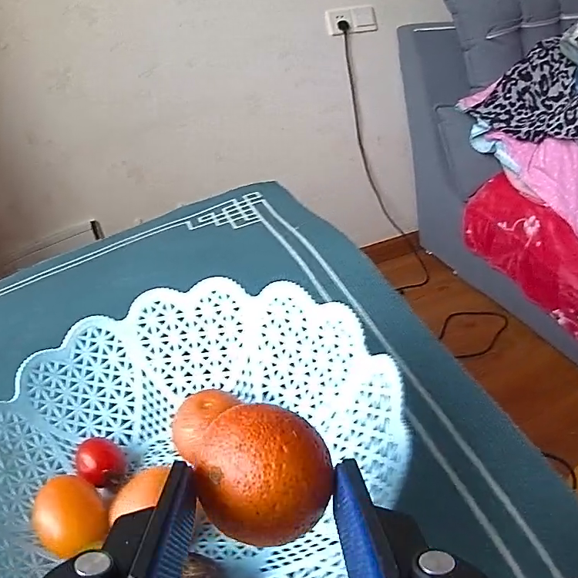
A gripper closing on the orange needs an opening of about 35 mm.
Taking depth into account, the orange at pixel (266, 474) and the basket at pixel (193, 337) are 165 mm apart.
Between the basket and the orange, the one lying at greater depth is the basket.
